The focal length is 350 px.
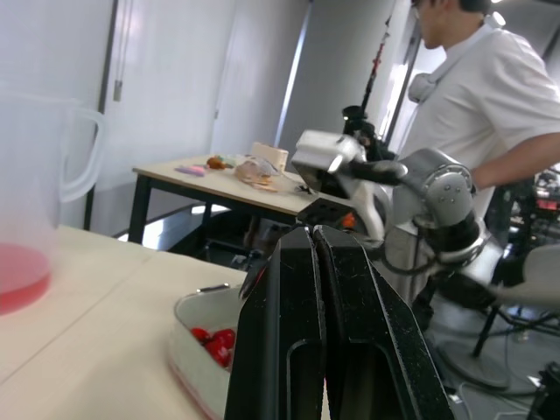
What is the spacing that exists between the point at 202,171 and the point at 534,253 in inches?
52.29

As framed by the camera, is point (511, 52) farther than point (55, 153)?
Yes

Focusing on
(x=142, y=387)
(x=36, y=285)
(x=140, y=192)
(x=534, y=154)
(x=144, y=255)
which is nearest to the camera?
(x=142, y=387)

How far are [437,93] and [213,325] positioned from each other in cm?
86.7

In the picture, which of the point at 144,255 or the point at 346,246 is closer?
the point at 346,246

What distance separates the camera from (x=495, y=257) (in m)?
0.372

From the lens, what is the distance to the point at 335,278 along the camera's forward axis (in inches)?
2.65

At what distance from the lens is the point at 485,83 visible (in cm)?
87.5

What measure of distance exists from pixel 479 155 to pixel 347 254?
3.313 ft

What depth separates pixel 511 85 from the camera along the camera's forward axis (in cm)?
84.9

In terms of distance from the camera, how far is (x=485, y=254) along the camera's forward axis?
368 millimetres

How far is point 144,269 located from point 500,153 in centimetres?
90.6

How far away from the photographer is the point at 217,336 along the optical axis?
1.312ft

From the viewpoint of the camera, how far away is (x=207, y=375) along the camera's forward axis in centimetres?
32.1

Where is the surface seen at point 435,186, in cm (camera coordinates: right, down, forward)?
(13.8, -2.4, 31.2)

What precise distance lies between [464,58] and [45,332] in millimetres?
1073

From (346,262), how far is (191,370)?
0.317 meters

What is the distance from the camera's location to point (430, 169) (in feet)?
1.042

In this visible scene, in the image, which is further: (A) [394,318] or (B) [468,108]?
(B) [468,108]

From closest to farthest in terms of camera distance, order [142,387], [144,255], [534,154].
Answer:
[142,387] → [144,255] → [534,154]

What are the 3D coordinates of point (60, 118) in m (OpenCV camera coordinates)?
(-0.264, -0.113, 0.403)

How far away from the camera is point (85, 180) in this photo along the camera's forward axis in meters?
0.480

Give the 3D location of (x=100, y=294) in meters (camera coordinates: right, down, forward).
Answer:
(-0.256, 0.113, 0.479)
